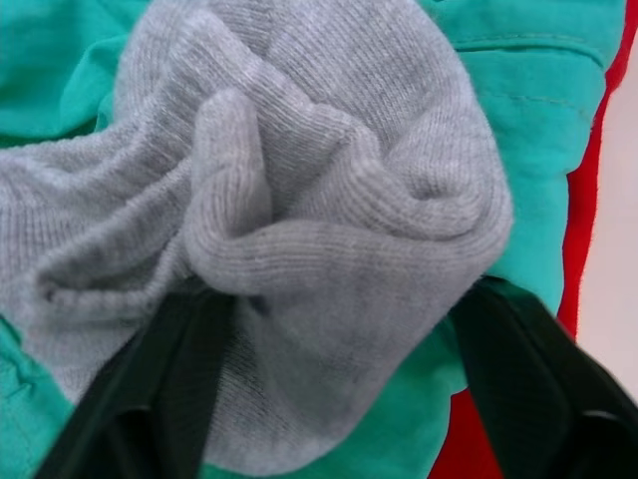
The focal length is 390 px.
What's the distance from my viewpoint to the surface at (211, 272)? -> Approximately 6.9 centimetres.
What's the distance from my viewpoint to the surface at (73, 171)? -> Approximately 8.7 centimetres.
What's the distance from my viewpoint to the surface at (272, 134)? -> Approximately 8.0 centimetres.
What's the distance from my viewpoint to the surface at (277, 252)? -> Approximately 6.7 centimetres.
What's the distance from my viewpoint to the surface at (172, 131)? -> Approximately 8.1 centimetres.
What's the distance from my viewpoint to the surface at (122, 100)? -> Approximately 9.0 centimetres.
